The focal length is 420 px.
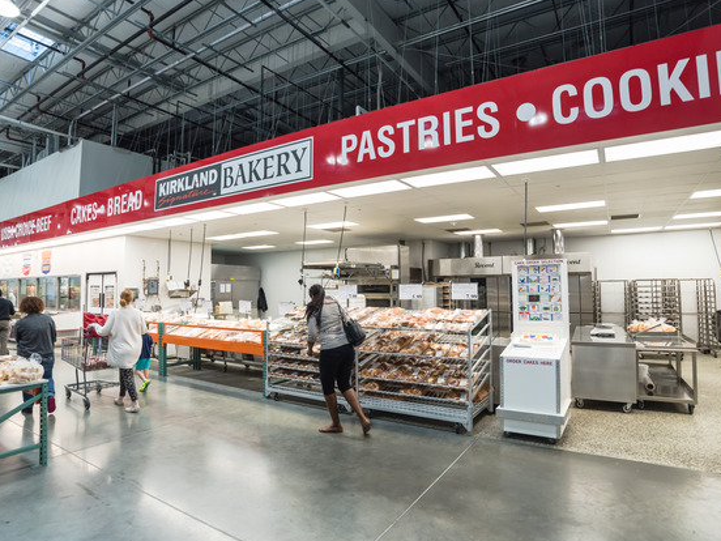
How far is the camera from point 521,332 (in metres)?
5.53

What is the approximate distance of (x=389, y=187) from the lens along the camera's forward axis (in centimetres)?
584

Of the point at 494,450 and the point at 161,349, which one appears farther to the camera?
the point at 161,349

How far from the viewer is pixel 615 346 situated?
19.2ft

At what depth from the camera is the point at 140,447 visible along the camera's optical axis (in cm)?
452

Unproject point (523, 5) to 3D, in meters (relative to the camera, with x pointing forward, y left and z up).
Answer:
(7.25, -2.81, 4.56)

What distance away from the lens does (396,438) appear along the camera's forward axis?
15.9 ft

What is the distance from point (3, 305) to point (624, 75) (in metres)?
9.77

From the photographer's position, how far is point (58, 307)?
40.4 ft

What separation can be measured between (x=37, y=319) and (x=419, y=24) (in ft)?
28.6

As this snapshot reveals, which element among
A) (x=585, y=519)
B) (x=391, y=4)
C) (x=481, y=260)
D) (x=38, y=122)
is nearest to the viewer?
(x=585, y=519)

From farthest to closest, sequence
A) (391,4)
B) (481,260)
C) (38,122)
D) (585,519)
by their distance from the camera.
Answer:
(38,122) → (481,260) → (391,4) → (585,519)

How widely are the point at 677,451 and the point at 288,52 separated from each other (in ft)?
33.8

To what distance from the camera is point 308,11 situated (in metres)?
8.28

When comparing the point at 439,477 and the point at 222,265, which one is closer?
the point at 439,477

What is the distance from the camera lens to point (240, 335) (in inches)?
294

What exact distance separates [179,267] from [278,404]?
646 cm

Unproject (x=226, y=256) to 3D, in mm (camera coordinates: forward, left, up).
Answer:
(19005, 6051, 620)

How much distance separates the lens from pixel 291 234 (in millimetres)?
11160

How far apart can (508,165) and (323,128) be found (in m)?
2.44

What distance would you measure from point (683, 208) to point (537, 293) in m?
4.56

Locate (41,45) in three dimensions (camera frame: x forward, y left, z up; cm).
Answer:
(978, 742, 524)

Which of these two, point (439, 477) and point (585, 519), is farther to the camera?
point (439, 477)
